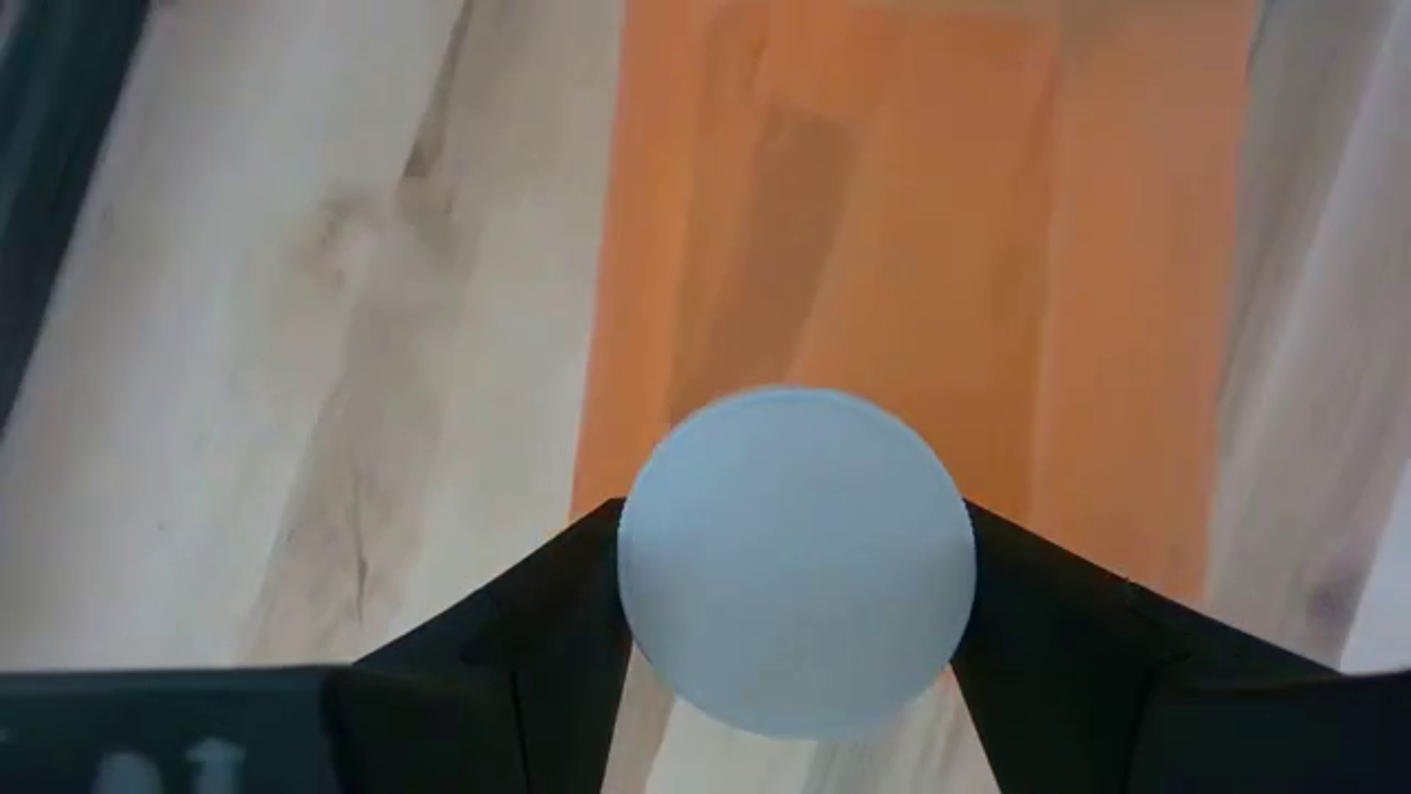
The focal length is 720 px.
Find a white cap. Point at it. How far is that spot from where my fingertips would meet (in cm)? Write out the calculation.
Where the fingertips would meet: at (778, 528), depth ~ 11.0 cm
White cap: at (796, 537), depth ~ 8.6 cm
Ahead = object depth - fingertip depth = 8.6 - 11.0 = -2.4 cm
Right of the fingertips ~ 0.0 cm
Down from the fingertips ~ -0.3 cm
Distance = sqrt(ahead**2 + right**2 + down**2) = sqrt((-2.4)**2 + 0.0**2 + (-0.3)**2) = 2.4 cm
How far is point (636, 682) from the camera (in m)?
0.214
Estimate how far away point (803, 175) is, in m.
0.215
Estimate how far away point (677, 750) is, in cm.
21.4
